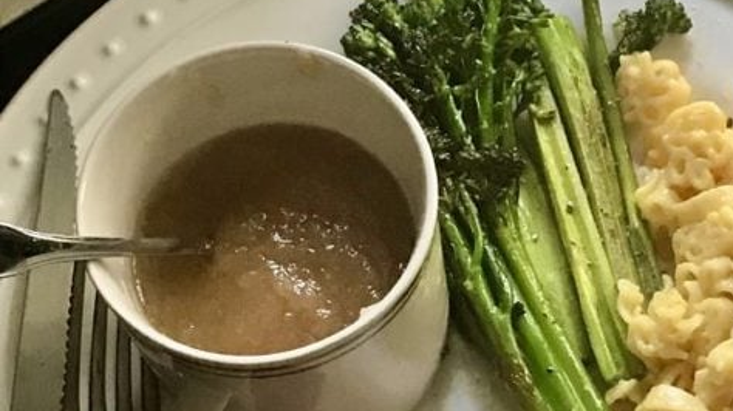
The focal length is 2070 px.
Input: what depth is the applesauce at
a: 0.53 m b: 2.28 m c: 1.10 m
Output: a
Input: Let me know the depth of the broccolini stem located at (617, 135).
a: 1.61 m b: 0.96 m c: 0.57 m
Output: c
Input: Straight-line distance, the broccolini stem located at (617, 135) to the applesauce located at (272, 238)?
a: 0.15 m b: 0.11 m c: 0.30 m d: 0.21 m
Output: b
